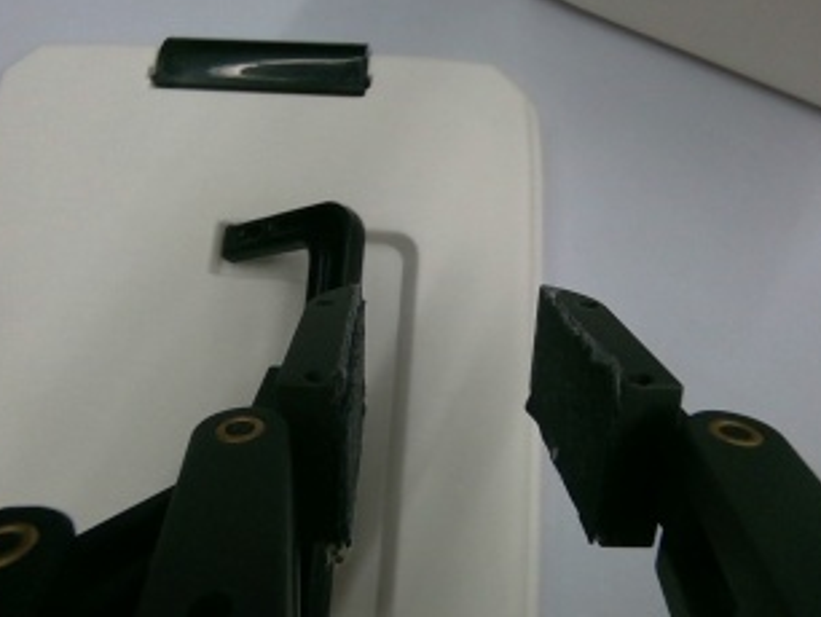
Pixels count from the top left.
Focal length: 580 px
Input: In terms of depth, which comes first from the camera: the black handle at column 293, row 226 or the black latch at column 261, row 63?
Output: black handle
